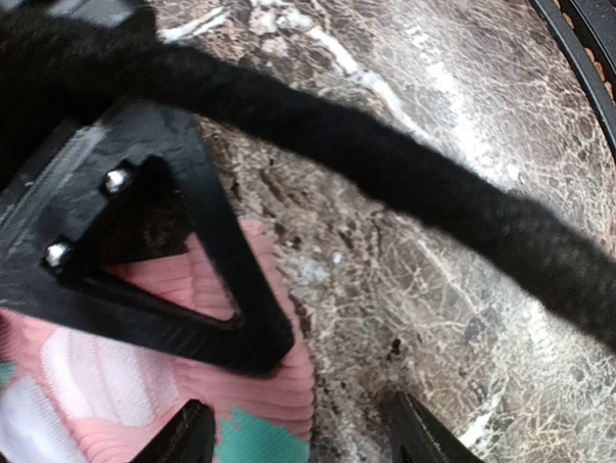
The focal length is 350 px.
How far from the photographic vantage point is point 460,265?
10.2 cm

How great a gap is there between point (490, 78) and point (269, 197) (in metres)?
0.09

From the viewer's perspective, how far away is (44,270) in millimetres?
59

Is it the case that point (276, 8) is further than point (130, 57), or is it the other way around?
point (276, 8)

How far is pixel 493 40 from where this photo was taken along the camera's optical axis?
9.8 cm

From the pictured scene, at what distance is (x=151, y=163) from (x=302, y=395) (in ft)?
0.26

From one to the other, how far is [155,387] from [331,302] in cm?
6.7

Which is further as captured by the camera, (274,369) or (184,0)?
(184,0)

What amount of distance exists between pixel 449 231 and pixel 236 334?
7.0cm

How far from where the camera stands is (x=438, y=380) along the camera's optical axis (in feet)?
0.34

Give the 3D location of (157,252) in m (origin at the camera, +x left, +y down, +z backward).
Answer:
(0.058, 0.008, -0.127)

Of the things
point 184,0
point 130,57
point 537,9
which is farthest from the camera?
point 184,0

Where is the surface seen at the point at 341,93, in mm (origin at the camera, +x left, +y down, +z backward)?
(-11, -46, -111)

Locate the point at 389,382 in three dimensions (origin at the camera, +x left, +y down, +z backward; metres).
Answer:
(-0.027, 0.050, -0.107)

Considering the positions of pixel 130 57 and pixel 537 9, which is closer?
pixel 130 57

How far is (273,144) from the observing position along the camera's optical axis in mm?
116

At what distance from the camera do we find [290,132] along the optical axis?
0.12 meters

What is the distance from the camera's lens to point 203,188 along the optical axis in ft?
0.25

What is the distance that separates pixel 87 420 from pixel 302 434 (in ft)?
0.26

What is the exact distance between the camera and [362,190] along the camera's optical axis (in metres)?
0.11

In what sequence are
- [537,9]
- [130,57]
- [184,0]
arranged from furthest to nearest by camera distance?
[184,0] → [537,9] → [130,57]

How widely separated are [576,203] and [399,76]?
0.240ft

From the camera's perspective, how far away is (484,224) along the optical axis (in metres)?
0.10
